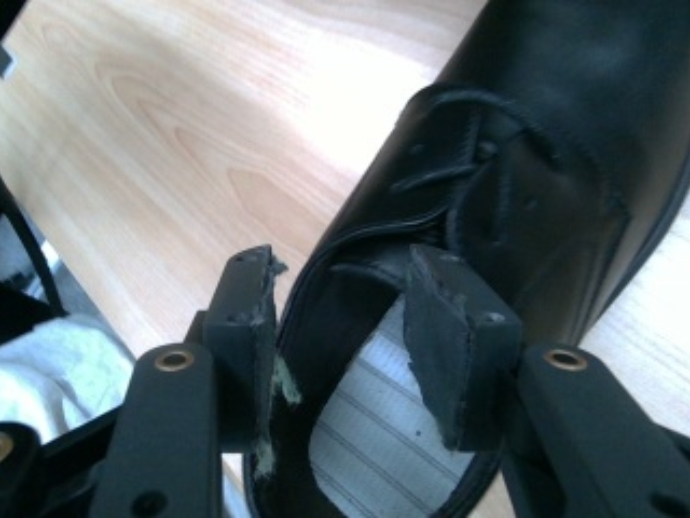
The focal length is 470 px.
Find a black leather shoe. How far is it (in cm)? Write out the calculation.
Location: (531, 171)
Opposite edges: (371, 167), (580, 334)
Size in the image = sqrt((580 - 371)^2 + (334 - 167)^2) = 268 px
Real size: about 8.0 cm
Depth = focal length * real size / size in the image = 470 * 8.0 / 268 = 14.0 cm
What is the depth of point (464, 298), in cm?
7.9
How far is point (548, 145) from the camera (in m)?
0.138
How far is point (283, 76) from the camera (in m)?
0.286
